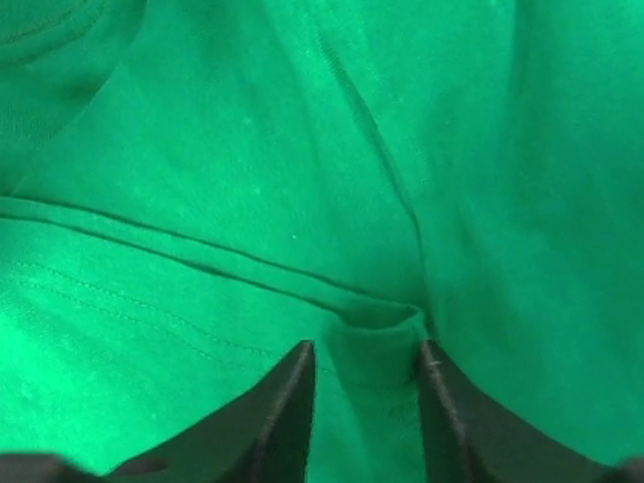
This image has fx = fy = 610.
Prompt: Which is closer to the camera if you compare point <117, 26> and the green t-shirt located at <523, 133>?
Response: The green t-shirt located at <523, 133>.

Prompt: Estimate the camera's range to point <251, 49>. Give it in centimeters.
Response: Around 17 centimetres.

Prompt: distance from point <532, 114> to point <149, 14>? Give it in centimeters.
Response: Around 11 centimetres.

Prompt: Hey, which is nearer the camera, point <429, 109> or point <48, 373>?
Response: Point <429, 109>.

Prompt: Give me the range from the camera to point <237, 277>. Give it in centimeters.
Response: Around 18 centimetres.

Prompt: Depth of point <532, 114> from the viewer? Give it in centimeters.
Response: Around 14 centimetres.

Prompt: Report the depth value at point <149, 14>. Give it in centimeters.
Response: Around 18 centimetres.

